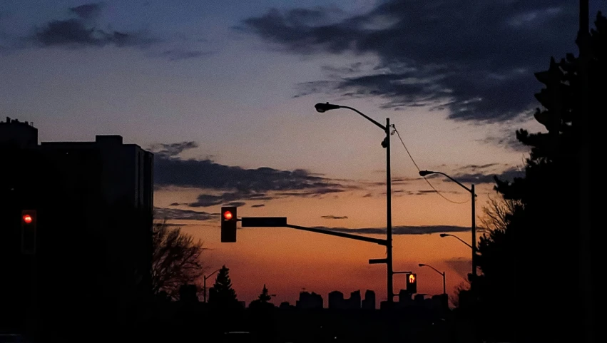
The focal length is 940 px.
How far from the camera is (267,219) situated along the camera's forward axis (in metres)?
32.6

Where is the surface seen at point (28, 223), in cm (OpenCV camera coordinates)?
(-955, 181, 3256)

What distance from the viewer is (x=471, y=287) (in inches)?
2461

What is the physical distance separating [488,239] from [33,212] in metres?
38.6

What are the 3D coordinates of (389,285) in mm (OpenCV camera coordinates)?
(3143, 4156, 34188)

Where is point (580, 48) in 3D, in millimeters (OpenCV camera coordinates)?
(5371, -2395, 18219)

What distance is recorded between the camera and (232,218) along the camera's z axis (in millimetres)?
31578

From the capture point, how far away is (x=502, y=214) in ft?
226

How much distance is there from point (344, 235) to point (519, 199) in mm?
11077

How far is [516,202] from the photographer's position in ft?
184

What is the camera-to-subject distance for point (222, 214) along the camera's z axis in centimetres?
3147

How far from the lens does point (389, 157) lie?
34969 millimetres

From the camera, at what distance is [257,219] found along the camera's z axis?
3269 centimetres

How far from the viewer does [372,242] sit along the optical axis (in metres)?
34.1
